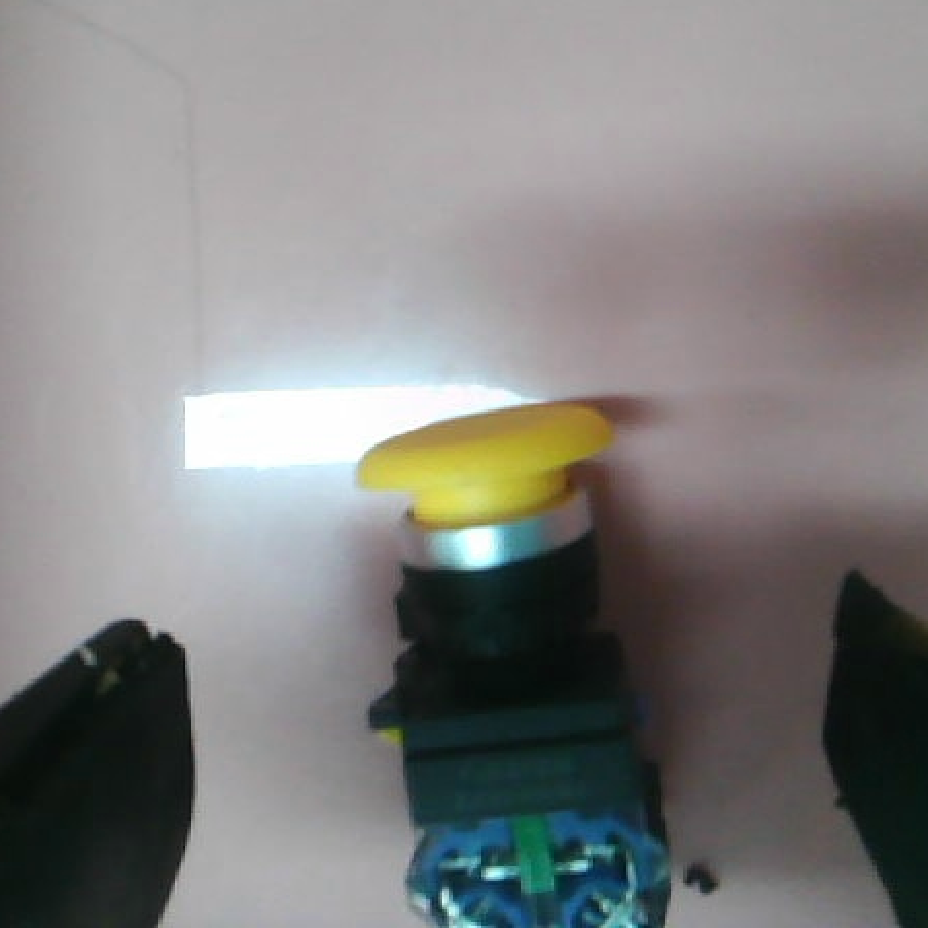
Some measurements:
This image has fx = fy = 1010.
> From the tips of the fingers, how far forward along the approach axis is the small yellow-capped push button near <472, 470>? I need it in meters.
Approx. 0.029 m
